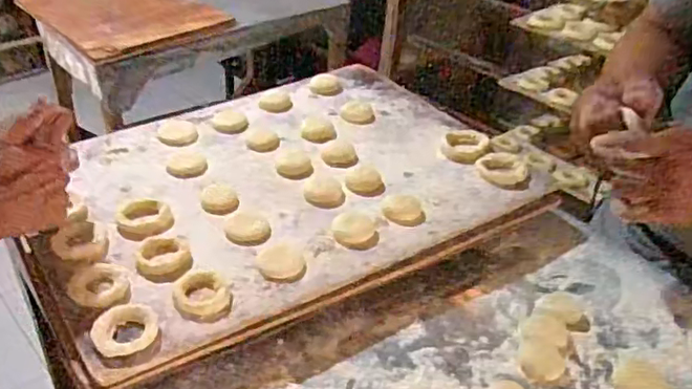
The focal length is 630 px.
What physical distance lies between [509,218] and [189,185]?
375 mm

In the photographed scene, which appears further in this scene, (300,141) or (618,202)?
(300,141)

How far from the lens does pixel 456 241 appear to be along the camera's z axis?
708 mm

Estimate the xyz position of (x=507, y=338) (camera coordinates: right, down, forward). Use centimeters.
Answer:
(16.2, 14.9, 66.1)

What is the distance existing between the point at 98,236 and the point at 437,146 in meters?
0.440

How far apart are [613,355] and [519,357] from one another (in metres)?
0.096

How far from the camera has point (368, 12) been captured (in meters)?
1.942

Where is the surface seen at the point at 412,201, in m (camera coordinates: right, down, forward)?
(0.073, 0.011, 0.743)

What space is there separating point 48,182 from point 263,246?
226 millimetres

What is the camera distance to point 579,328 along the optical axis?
26.89 inches

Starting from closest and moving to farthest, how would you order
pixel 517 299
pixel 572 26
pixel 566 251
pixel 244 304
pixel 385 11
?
pixel 244 304
pixel 517 299
pixel 566 251
pixel 572 26
pixel 385 11

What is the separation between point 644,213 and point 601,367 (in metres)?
0.156

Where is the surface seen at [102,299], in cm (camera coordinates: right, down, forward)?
(-23.5, 10.1, 58.0)

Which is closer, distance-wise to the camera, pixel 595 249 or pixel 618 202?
pixel 618 202

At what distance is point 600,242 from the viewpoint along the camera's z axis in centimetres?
80.1

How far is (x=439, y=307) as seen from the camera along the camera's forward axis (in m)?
0.690

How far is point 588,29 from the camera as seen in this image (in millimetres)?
1535

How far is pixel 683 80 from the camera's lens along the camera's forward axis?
2.631 ft

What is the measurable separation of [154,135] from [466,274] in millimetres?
446

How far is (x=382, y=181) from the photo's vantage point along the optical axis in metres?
0.783

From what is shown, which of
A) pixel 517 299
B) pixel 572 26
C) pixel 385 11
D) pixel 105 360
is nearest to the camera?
pixel 105 360

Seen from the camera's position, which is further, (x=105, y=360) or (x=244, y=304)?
(x=244, y=304)

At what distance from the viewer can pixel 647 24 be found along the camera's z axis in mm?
868
